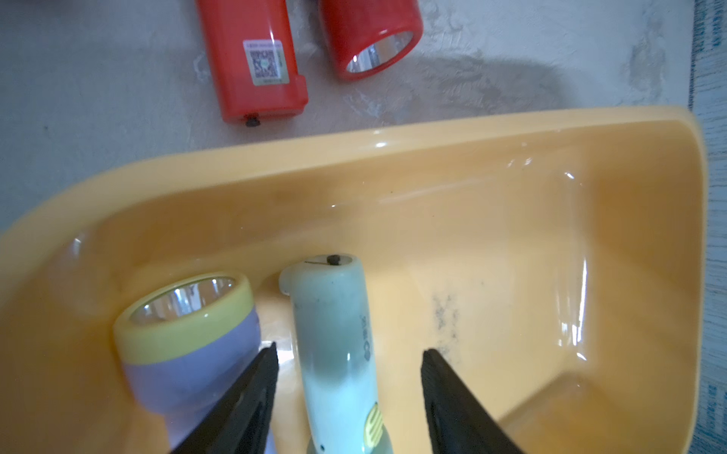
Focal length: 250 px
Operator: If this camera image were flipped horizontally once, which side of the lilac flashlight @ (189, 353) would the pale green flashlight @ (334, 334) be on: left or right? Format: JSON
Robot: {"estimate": "left"}
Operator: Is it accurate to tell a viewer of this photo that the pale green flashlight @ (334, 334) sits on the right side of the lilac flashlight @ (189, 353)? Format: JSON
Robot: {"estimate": "yes"}
